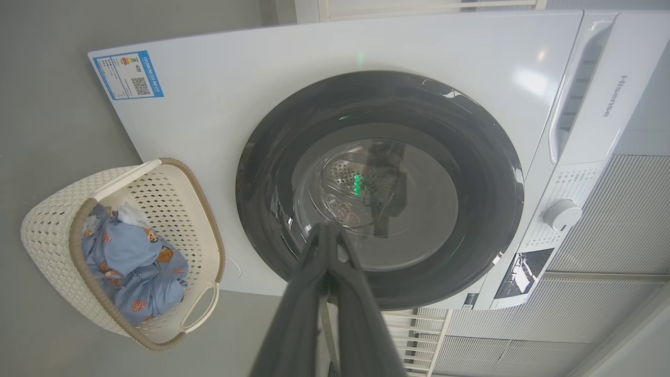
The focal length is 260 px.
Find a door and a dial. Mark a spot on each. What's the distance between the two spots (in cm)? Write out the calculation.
Door: pixel (261, 199), depth ≈ 43.0 cm
Dial: pixel (561, 214), depth ≈ 39.9 cm
Offset in the image plane ≈ 48.1 cm
Depth offset = 43.0 - 39.9 = 3.1 cm
Distance = √(offset in the image plane² + depth offset²) = √(48.1² + 3.1²) = 48.2 cm
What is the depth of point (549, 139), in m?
0.352
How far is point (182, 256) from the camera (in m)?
0.479
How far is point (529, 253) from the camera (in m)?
0.472
